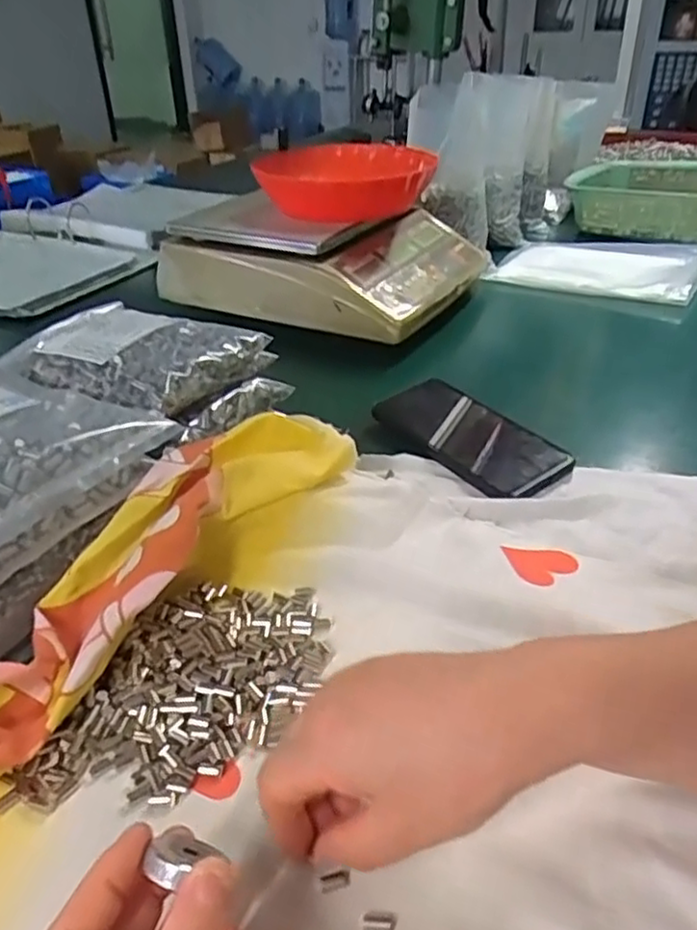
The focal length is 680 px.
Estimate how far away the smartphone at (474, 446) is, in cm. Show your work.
Edge pixels: (388, 397), (548, 487)
True span across the view: about 15.0 cm
Span in the image = sqrt((548 - 388)^2 + (487 - 397)^2) = 184 px
Depth = focal length * true span / span in the image = 680 * 15.0 / 184 = 55.4 cm
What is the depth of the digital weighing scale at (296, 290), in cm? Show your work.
Edge pixels: (159, 246), (475, 281)
True span across the view: about 39.5 cm
Span in the image = sqrt((475 - 159)^2 + (281 - 246)^2) = 318 px
Depth = focal length * true span / span in the image = 680 * 39.5 / 318 = 84.5 cm
